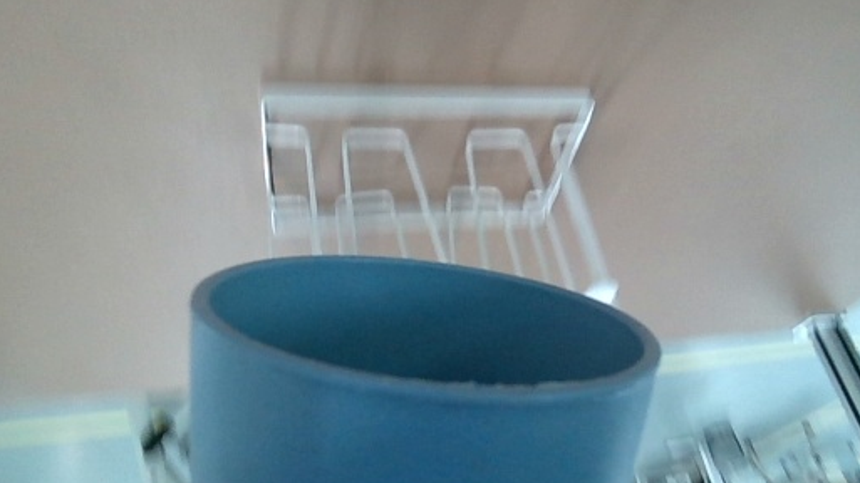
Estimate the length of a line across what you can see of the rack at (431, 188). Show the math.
True size ≈ 23.5 cm
Edges: (268, 189), (578, 192)
Size in the image = √((578 − 268)² + (192 − 189)²) = 310 px
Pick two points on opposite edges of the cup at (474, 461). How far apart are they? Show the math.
True size ≈ 6.8 cm
Edges: (191, 461), (634, 461)
Size in the image = 634 − 191 = 443 px
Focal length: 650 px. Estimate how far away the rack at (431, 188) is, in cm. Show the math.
Depth = focal length × true size ÷ size in the image = 650 × 23.5 ÷ 310 = 49.3 cm
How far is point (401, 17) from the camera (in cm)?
37.9
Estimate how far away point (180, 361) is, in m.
0.683
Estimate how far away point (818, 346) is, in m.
0.919
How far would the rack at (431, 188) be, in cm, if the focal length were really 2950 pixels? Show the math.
Depth = focal length × true size ÷ size in the image = 2950 × 23.5 ÷ 310 = 223.6 cm
